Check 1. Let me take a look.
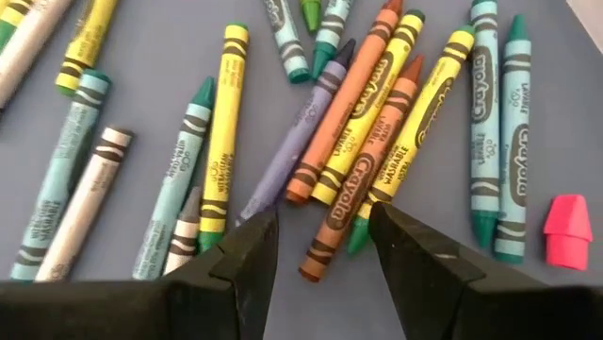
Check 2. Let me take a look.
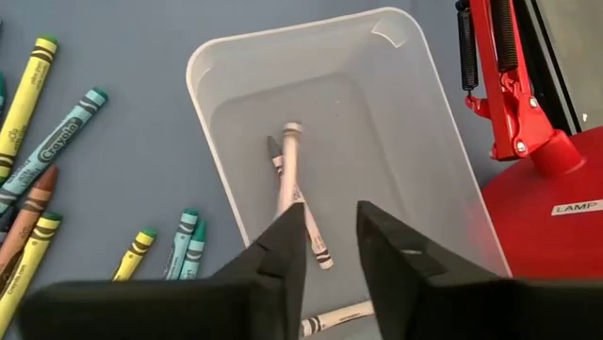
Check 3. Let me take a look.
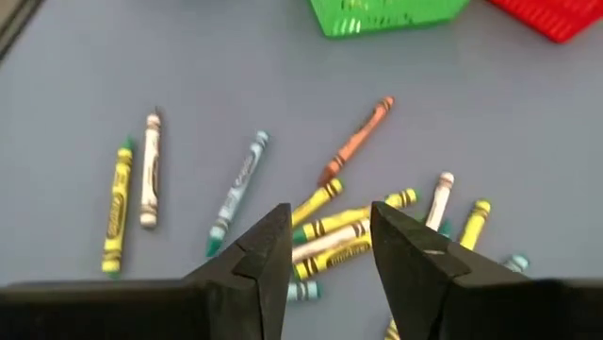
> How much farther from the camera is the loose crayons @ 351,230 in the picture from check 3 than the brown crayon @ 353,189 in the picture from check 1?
0.080 m.
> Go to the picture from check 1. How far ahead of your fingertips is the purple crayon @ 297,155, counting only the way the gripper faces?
0.011 m.
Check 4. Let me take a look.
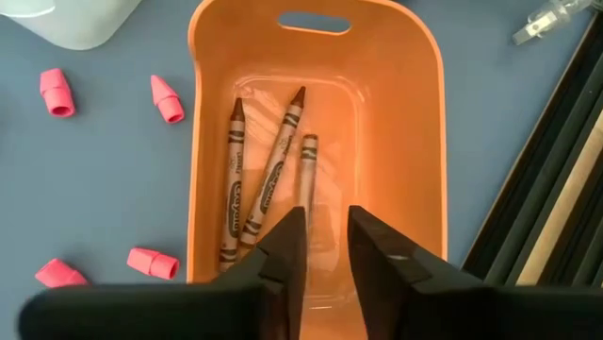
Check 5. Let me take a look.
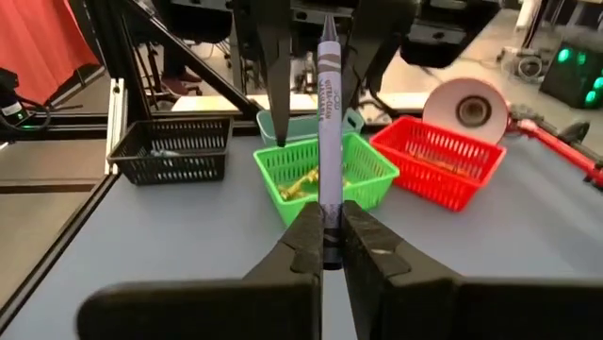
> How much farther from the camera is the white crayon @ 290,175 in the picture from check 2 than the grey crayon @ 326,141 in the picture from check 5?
0.089 m.
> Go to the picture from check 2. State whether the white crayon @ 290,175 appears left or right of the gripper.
Left.
